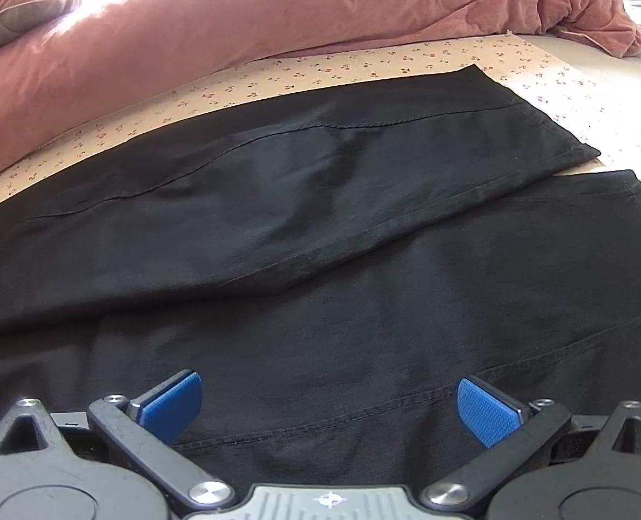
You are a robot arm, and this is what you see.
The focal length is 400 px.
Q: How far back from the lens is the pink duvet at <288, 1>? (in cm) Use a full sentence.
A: The distance between the lens and the pink duvet at <288, 1> is 47.6 cm.
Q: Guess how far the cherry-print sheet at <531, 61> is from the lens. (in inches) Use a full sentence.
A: The z-distance from the camera to the cherry-print sheet at <531, 61> is 18.8 in.
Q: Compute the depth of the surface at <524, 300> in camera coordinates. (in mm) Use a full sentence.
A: The surface at <524, 300> is at a depth of 213 mm.
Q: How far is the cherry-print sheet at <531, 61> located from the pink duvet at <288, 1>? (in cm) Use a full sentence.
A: The segment joining the cherry-print sheet at <531, 61> and the pink duvet at <288, 1> has a length of 35.5 cm.
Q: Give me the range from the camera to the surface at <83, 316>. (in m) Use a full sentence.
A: The z-distance from the camera to the surface at <83, 316> is 0.242 m.
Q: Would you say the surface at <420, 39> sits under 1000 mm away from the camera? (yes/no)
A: Yes.
